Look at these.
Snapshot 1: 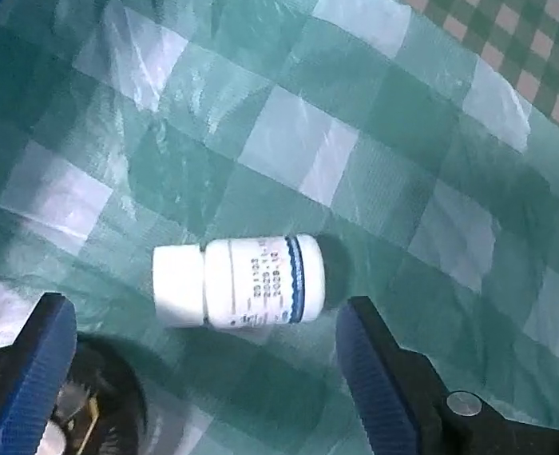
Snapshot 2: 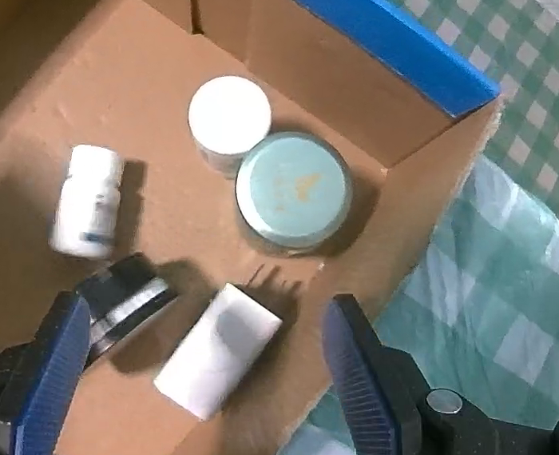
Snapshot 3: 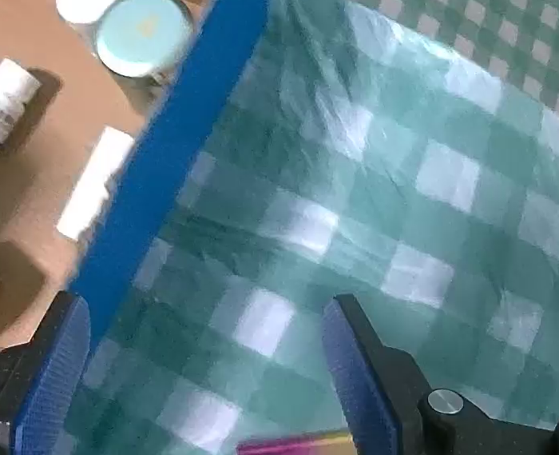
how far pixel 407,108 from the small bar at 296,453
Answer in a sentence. Pixel 407,108 and the small bar at 296,453 sit about 18.7 centimetres from each other.
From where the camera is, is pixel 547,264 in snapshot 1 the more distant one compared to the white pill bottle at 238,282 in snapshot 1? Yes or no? Yes.
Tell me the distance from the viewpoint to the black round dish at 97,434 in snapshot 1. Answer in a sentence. In camera coordinates, the black round dish at 97,434 in snapshot 1 has a depth of 13.1 centimetres.
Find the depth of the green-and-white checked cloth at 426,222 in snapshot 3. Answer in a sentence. The green-and-white checked cloth at 426,222 in snapshot 3 lies at roughly 25.3 centimetres from the camera.
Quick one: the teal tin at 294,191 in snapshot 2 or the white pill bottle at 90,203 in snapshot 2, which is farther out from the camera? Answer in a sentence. Of the pair the white pill bottle at 90,203 in snapshot 2 and the teal tin at 294,191 in snapshot 2, the one farther out is the white pill bottle.
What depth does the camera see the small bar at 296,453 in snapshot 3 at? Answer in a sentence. The camera sees the small bar at 296,453 in snapshot 3 at a depth of 22.7 centimetres.
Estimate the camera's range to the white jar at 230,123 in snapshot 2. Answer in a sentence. Relative to the camera, the white jar at 230,123 in snapshot 2 sits at a depth of 18.2 centimetres.
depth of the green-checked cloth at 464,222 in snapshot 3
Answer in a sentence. The green-checked cloth at 464,222 in snapshot 3 sits 25.5 centimetres from the camera.
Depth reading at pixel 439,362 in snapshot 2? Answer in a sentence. In camera coordinates, pixel 439,362 in snapshot 2 has a depth of 24.0 centimetres.
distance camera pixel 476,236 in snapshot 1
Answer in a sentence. Pixel 476,236 in snapshot 1 is at a depth of 17.8 centimetres.
